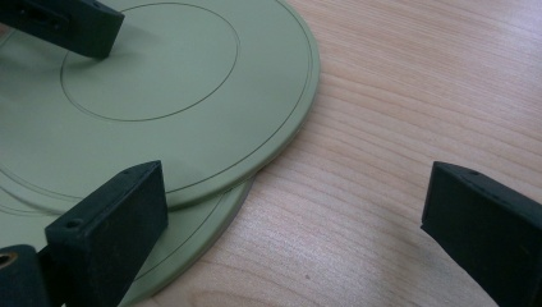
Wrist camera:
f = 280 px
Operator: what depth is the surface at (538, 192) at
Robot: roughly 112 millimetres
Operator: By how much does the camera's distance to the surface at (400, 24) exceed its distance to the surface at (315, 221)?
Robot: roughly 60 millimetres
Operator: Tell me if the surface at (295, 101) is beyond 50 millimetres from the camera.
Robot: yes
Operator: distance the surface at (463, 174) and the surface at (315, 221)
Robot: roughly 53 millimetres
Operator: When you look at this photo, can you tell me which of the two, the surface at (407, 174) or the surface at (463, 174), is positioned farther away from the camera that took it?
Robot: the surface at (407, 174)
